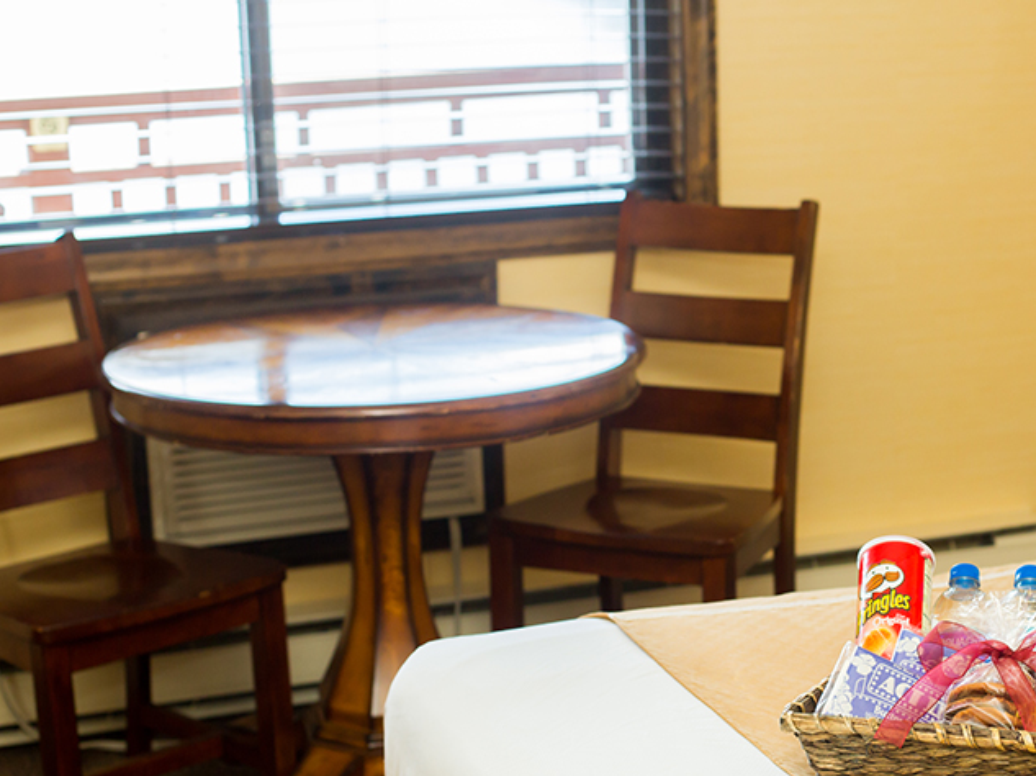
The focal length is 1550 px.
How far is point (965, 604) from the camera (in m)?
1.567
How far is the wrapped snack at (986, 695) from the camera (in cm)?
136.2
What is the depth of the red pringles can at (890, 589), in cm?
150.2
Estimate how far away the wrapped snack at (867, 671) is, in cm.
140.7
